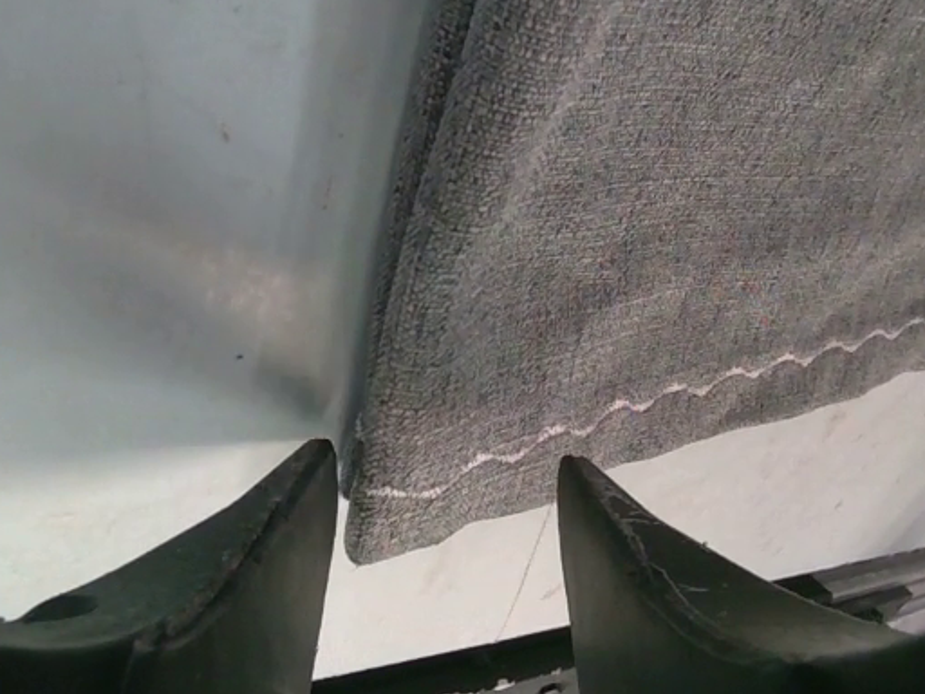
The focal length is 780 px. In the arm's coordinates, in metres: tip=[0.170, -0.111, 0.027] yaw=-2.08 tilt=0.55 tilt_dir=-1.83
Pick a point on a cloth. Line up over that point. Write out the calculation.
Cloth: at (750, 140)
Where the gripper would land: (434, 457)
Gap right in the image ~ 0.083 m
Gap up in the image ~ 0.042 m
Image right, in the arm's axes = (cos(yaw), sin(yaw)) = (cos(-2.08), sin(-2.08)) = (-0.487, -0.873)
Image up, in the arm's axes = (-sin(yaw), cos(yaw)) = (0.873, -0.487)
Move = gap right * image right + gap up * image up = 0.083 * (-0.487, -0.873) + 0.042 * (0.873, -0.487) = (-0.004, -0.093) m
Goal = tip + move = (0.170, -0.111) + (-0.004, -0.093) = (0.166, -0.204) m
Length of the move = sqrt((-0.004)**2 + (-0.093)**2) = 0.093 m
Lined up before moving (within 0.02 m)? 0.093 >= 0.02, so no
